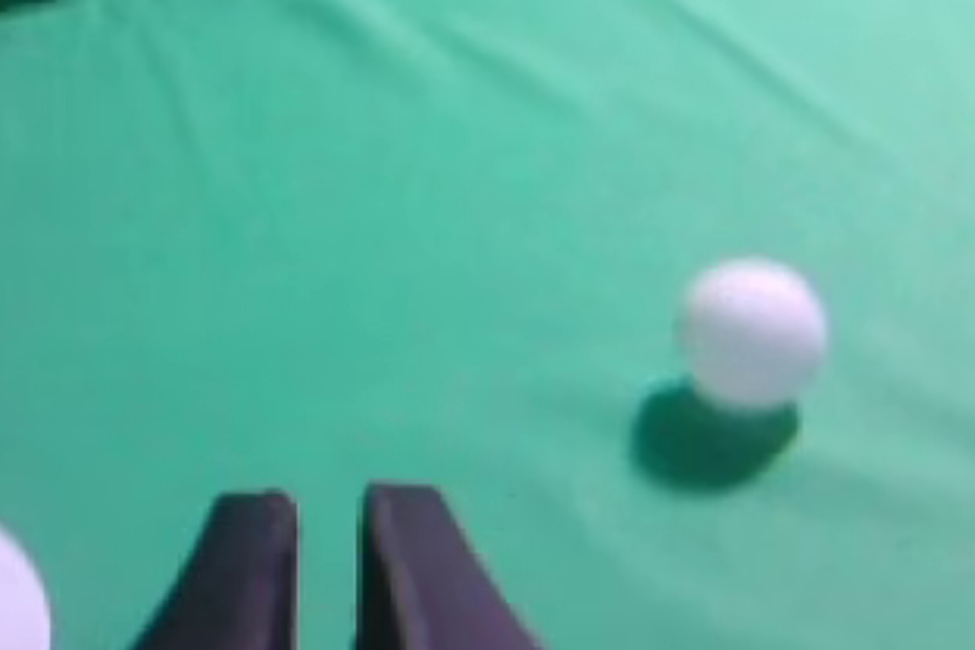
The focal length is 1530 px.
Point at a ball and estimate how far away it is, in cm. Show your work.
Location: (754, 317)
Opposite edges: (753, 260), (753, 410)
Size in the image = 410 − 260 = 150 px
Real size ≈ 4.0 cm
Depth = focal length × real size / size in the image = 1530 × 4.0 / 150 = 40.8 cm
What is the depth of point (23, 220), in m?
0.565
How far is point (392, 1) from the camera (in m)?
0.705
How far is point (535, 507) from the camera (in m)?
0.400
